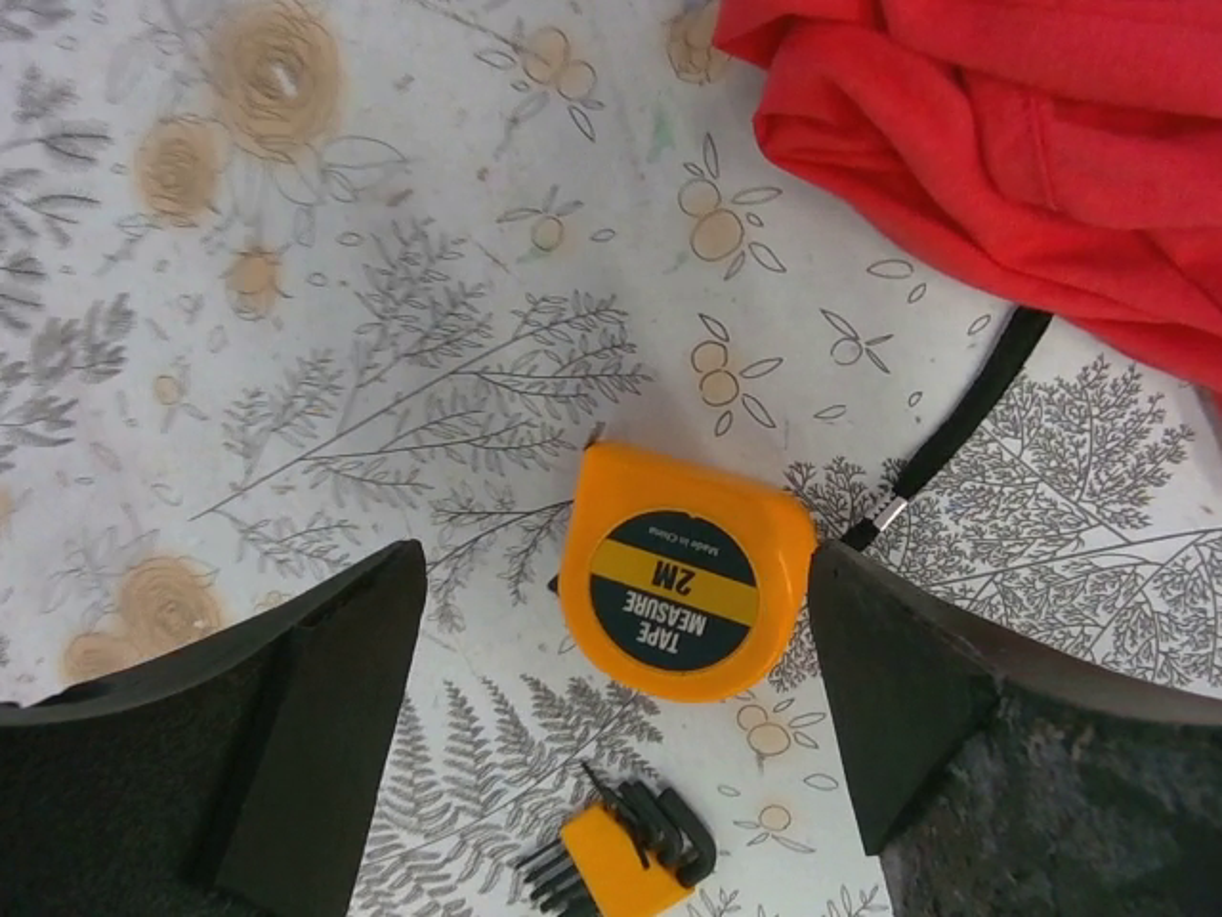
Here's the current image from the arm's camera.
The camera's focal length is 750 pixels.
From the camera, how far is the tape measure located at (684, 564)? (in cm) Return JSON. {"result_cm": 17.7}
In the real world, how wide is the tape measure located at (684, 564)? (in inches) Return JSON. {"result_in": 2.2}
